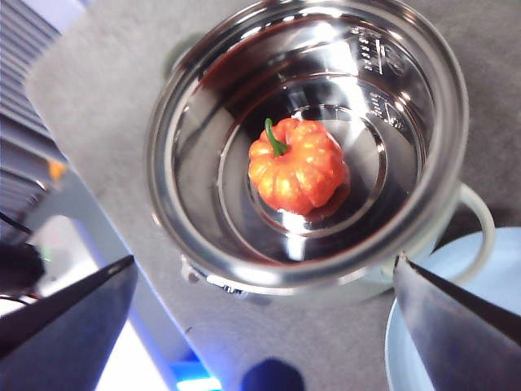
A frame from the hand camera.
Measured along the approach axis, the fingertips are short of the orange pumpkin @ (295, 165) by 6.1 inches.
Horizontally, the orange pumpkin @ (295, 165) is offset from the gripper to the right.
